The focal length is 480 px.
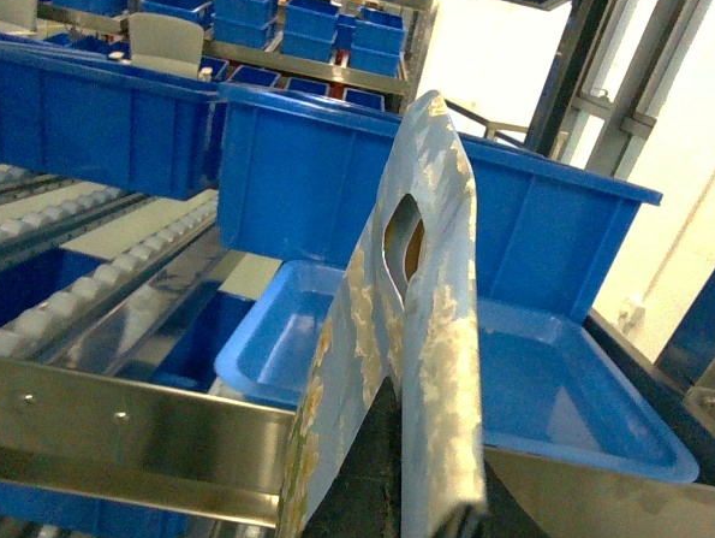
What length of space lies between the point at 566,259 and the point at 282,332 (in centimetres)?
32.9

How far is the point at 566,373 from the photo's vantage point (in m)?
0.487

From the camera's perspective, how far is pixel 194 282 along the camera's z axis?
0.491 meters

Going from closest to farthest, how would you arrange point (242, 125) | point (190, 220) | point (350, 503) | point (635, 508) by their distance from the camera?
1. point (350, 503)
2. point (635, 508)
3. point (242, 125)
4. point (190, 220)

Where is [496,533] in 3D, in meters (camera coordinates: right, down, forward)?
(0.018, 0.034, 0.061)

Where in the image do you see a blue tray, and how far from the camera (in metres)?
(543, 392), 0.444 metres

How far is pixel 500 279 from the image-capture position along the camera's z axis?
21.53 inches

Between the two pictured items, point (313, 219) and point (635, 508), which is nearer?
point (635, 508)

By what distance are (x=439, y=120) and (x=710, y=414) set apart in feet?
1.481

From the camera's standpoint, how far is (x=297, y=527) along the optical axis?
5.61 inches

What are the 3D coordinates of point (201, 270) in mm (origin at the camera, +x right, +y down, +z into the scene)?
(-167, 2, 517)

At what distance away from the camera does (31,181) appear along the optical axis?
0.748 m

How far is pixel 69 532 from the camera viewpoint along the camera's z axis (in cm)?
79.2

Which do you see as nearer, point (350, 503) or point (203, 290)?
point (350, 503)

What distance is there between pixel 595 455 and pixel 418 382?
0.319m

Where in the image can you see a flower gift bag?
[428,284]

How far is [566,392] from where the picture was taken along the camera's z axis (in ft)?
1.488

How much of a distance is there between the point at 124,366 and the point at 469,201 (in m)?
0.353

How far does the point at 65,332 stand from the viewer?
39.2 cm
